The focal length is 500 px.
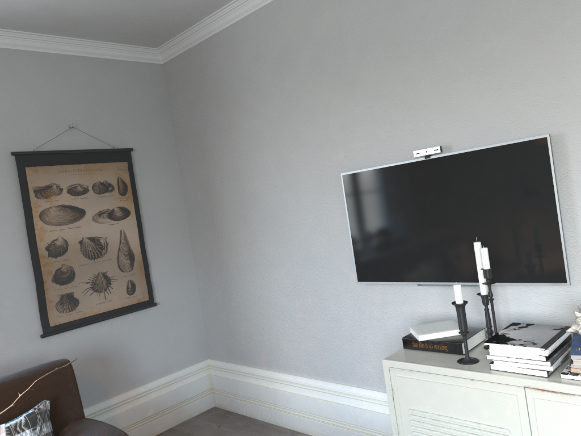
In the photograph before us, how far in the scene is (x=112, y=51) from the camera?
3.53 metres

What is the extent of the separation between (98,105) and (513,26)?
104 inches

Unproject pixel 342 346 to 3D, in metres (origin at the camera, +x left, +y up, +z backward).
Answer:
(-0.31, -0.77, -2.93)

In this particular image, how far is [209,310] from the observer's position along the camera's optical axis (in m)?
3.82

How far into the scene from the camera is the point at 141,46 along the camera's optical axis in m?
3.64

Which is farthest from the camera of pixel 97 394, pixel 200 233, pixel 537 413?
pixel 200 233

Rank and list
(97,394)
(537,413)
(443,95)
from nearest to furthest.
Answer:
(537,413) < (443,95) < (97,394)

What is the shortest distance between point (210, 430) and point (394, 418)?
1.79 metres

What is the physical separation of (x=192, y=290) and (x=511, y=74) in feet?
8.84

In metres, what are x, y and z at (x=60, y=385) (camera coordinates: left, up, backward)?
(1.16, -0.86, -2.54)

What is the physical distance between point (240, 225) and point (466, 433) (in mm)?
2006

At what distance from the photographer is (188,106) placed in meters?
3.69

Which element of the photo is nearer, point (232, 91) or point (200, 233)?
point (232, 91)

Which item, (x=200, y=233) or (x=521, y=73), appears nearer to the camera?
(x=521, y=73)

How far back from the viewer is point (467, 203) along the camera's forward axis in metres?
2.26

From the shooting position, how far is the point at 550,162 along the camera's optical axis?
6.54ft

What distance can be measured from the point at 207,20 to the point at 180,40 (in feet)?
1.15

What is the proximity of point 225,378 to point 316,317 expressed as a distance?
110 centimetres

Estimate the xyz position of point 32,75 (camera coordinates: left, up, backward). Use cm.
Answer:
(163, 88, -317)

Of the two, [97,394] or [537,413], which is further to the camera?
[97,394]

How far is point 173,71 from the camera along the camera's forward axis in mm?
3763

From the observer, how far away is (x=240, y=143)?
334cm

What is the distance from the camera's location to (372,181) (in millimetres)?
2595
